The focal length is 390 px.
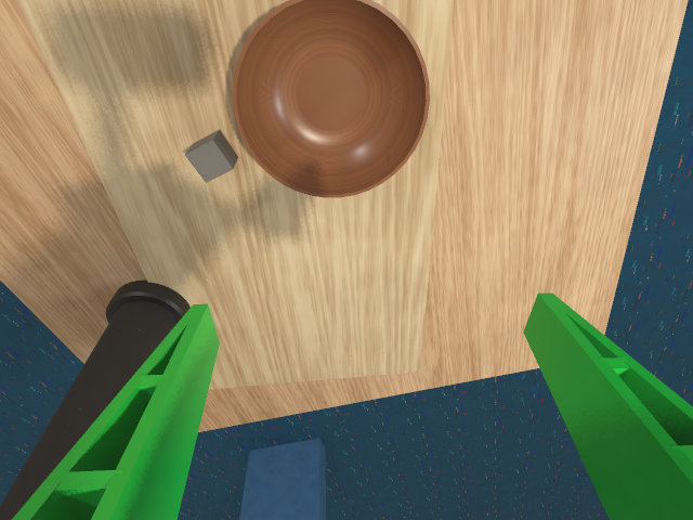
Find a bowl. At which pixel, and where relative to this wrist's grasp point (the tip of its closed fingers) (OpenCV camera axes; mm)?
[330,95], offset (-21, -156, 218)

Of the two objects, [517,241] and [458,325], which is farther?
[458,325]

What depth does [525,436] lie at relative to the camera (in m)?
2.05

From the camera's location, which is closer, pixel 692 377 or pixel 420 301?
pixel 420 301

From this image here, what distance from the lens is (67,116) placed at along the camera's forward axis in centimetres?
33.1

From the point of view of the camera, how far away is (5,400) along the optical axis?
64.01 inches

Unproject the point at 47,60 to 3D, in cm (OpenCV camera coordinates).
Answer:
(-23.5, -15.7, 30.3)

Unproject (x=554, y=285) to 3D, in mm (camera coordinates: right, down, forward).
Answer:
(259, 32, 480)

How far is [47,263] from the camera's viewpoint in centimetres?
41.7

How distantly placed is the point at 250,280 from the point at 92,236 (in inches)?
6.55

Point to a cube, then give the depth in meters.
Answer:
(212, 156), 0.327 meters

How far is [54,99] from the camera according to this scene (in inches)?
12.69

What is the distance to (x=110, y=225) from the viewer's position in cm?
39.5

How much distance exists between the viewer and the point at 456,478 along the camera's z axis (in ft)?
7.52

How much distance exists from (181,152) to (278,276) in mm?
165

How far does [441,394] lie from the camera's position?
178.7 cm

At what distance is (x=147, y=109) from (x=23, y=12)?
3.87 inches

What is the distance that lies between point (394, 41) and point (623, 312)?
168.0cm

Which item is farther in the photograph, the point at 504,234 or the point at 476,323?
the point at 476,323
